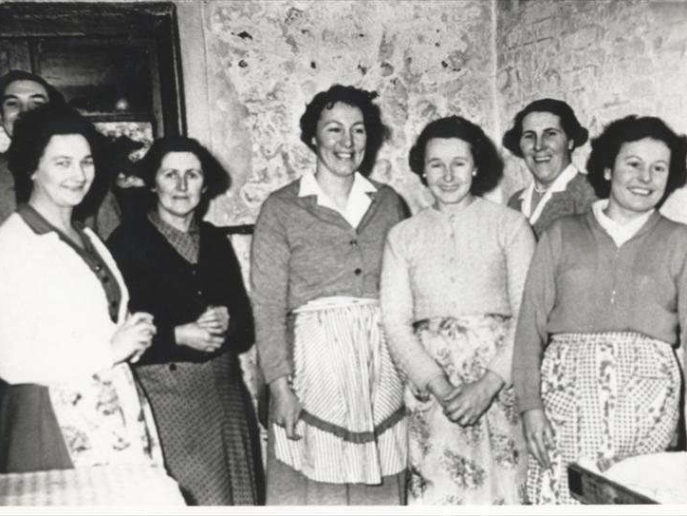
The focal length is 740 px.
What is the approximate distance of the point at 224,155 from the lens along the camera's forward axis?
2.68 m

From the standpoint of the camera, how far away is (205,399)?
2.18m

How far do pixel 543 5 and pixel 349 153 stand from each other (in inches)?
34.2

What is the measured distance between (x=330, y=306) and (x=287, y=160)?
0.74 metres

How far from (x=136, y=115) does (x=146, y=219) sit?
59 centimetres

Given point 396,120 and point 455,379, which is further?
point 396,120

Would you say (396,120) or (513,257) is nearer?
(513,257)

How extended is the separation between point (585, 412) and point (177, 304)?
3.83 feet

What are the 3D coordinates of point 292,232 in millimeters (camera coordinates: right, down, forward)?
(-151, -76, 2201)

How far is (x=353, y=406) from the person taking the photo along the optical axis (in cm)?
215

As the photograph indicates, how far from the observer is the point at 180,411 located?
83.9 inches

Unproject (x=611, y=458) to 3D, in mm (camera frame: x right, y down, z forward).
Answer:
(685, 512, 1896)

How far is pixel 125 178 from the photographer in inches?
88.1

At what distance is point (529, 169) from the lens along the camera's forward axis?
241cm

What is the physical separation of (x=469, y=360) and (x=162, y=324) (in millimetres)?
877

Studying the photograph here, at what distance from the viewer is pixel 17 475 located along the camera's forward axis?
1816mm

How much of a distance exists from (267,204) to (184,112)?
648mm

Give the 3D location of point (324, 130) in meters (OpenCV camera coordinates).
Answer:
(-0.06, -0.38, 2.24)

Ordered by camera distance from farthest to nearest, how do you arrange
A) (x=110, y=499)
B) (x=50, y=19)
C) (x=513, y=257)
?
(x=50, y=19) → (x=513, y=257) → (x=110, y=499)

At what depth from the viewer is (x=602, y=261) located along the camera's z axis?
1952 millimetres

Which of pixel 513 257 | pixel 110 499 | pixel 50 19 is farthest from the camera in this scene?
pixel 50 19

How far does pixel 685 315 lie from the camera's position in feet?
6.10
